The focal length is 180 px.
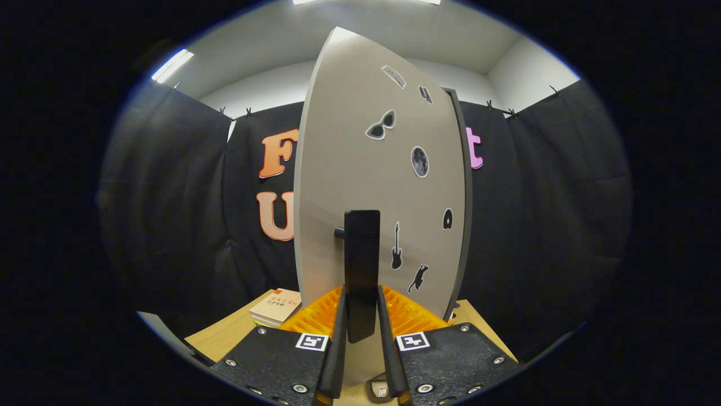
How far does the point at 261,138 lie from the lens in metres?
0.161

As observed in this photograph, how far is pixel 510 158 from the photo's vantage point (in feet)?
0.458

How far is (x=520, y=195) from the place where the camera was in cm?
13.8

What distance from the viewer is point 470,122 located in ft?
0.481

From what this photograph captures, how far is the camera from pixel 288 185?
156 millimetres

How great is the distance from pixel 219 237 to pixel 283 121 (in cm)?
15.7

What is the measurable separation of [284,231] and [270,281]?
0.206ft

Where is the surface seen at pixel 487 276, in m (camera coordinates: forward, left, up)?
(0.144, -0.122, -0.076)

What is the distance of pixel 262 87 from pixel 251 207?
253 millimetres

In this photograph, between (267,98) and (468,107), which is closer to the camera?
(468,107)

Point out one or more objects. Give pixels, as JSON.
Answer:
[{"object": "light wooden desk", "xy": [225, 339]}]

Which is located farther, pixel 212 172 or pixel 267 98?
pixel 267 98

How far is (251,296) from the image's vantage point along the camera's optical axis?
15.3 centimetres

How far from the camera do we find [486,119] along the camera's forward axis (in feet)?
0.471

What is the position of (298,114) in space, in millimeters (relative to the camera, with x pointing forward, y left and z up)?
(162, 71, 117)

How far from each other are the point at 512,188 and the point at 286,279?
0.245 meters

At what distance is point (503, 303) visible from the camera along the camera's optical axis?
0.457ft
